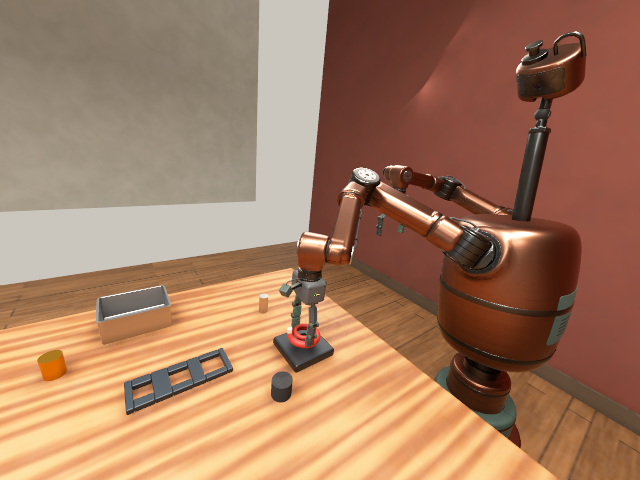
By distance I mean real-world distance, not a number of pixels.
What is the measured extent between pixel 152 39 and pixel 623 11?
5.87 metres

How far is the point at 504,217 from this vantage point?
0.95 m

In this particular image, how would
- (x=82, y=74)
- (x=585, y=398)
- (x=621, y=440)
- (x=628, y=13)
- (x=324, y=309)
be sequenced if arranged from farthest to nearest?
1. (x=82, y=74)
2. (x=585, y=398)
3. (x=621, y=440)
4. (x=628, y=13)
5. (x=324, y=309)

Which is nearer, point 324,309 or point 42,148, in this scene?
point 324,309

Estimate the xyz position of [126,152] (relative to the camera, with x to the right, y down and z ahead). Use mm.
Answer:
(-3497, -1581, 4838)

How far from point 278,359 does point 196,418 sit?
246 millimetres

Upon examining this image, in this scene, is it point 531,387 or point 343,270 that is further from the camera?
point 343,270

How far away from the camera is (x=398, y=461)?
1.826 ft

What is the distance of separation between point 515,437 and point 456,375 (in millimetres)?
330

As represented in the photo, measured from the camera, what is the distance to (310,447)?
56.5 cm

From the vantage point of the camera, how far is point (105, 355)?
73.5cm

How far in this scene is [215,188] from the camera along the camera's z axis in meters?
5.96

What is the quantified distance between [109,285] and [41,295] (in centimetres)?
47.3

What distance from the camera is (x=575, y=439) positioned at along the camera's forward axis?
1.58 meters

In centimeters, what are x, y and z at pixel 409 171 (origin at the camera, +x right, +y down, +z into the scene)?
(37.1, -28.4, 111.1)

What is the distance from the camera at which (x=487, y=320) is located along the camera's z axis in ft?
2.73

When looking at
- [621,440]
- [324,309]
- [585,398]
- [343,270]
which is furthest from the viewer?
[343,270]

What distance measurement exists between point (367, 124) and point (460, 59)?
3.529ft

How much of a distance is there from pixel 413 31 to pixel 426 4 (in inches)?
7.95

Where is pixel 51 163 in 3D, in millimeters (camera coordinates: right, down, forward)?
(-4335, -1235, 4323)

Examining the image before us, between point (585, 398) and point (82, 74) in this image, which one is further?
point (82, 74)

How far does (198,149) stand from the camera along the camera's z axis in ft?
18.08

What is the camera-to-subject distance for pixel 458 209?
236.8 cm
